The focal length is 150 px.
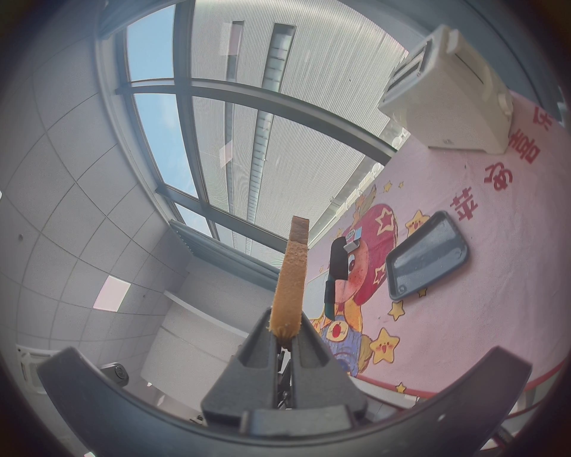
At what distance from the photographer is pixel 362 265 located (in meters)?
0.39

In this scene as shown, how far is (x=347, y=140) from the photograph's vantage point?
0.67m

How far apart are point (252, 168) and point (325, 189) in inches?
22.96

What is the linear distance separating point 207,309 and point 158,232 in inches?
82.59

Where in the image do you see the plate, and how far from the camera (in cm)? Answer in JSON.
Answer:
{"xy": [425, 257], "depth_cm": 20.2}

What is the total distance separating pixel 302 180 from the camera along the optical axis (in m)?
1.09

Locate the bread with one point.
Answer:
[289,279]

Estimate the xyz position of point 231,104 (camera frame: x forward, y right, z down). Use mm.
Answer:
(762, -332, -762)

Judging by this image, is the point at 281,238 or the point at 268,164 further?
the point at 281,238

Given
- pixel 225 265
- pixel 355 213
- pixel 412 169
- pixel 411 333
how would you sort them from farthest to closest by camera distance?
pixel 225 265 → pixel 355 213 → pixel 412 169 → pixel 411 333

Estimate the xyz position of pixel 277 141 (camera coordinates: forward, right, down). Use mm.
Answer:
(897, -46, -552)

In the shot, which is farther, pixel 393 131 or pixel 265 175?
pixel 265 175

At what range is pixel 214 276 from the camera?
346.6 centimetres

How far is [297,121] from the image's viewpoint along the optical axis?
0.67m

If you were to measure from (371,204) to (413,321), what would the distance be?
38.9 cm

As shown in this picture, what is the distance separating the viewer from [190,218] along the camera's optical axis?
2387 mm

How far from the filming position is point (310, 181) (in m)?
1.08

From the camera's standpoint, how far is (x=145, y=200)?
65.19 inches

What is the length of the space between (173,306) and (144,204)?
8.955ft
